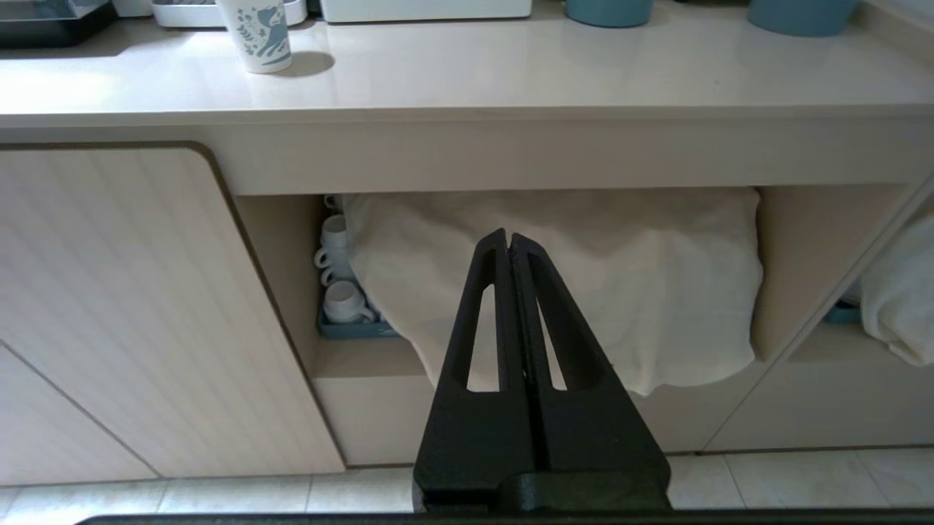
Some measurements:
Teleop here, how wide is the white cup seen at (345, 303) so I can set the jaws? Tell me briefly.

The white cup seen at (345, 303): about 74 millimeters.

If I'm looking through this camera, how far away is the white cloth seen at (650, 249)? Tell me briefly.

Around 768 millimeters.

